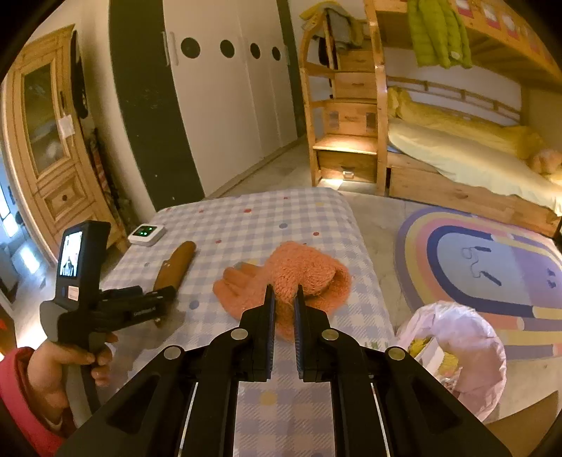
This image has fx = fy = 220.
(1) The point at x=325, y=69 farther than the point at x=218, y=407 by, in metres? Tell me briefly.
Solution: About 1.18 m further away.
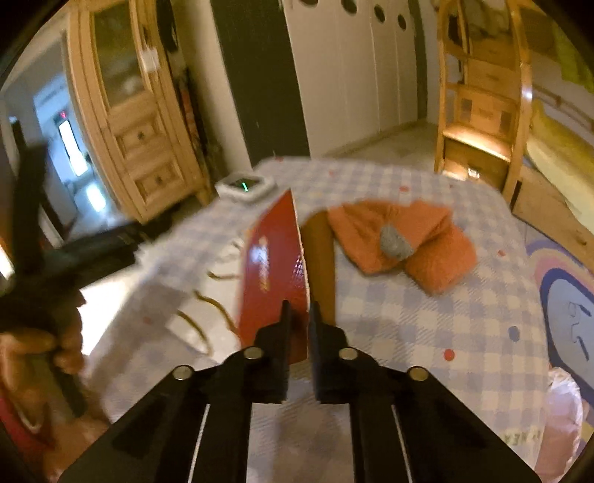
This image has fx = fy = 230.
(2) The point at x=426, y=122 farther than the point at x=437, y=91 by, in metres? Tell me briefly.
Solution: About 0.34 m further away.
